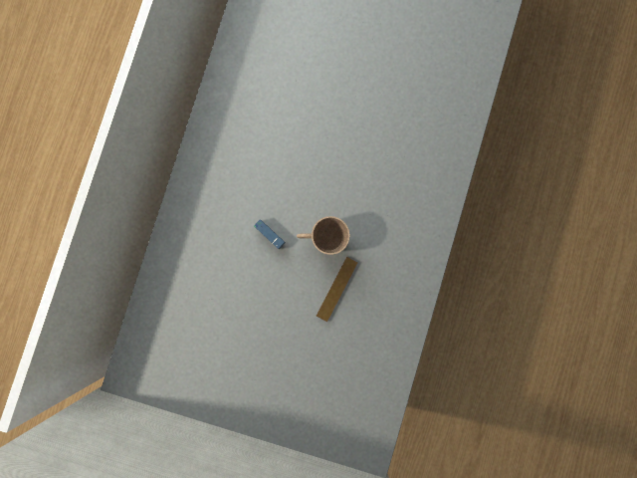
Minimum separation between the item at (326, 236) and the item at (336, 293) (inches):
1.2 inches
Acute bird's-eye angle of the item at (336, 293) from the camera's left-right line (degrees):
62°
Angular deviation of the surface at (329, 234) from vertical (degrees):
90°
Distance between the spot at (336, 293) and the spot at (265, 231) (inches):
10.1 inches
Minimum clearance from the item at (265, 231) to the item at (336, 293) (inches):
6.6 inches
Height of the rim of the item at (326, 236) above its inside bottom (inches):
3.8 inches
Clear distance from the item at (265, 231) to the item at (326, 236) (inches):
1.5 inches
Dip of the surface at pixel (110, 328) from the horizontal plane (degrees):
90°
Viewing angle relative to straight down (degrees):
3°
